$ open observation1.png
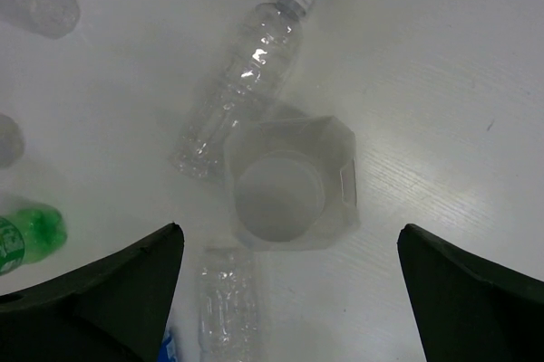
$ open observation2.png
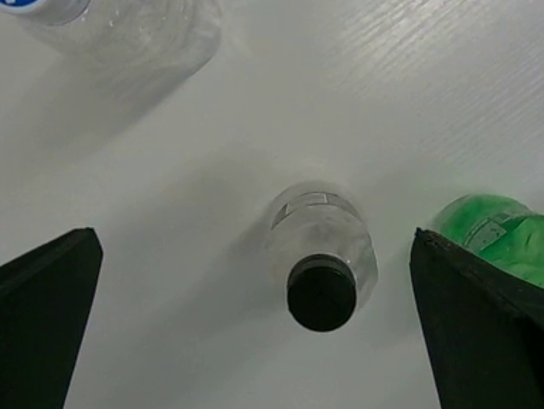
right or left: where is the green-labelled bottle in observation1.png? left
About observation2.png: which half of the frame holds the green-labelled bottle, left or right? right
